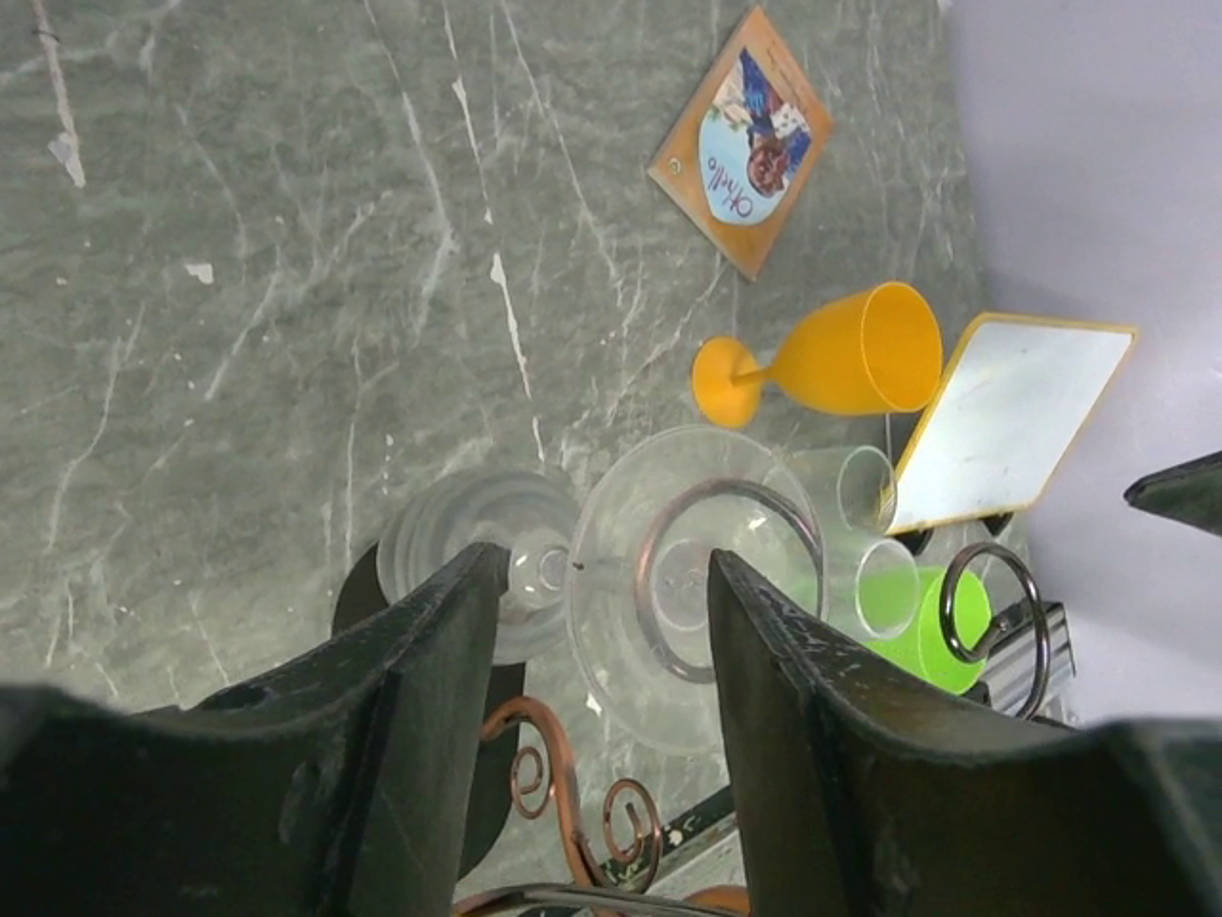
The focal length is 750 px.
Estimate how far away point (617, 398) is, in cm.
54.9
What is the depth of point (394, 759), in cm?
8.4
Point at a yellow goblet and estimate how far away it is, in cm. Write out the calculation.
Position in the image: (881, 323)
Edge pixels: (694, 365), (941, 343)
Apparent size = sqrt((941 - 694)^2 + (365 - 343)^2) = 248 px
True size ≈ 18.2 cm
Depth = focal length * true size / apparent size = 750 * 18.2 / 248 = 55.0 cm
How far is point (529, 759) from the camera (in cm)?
49.7
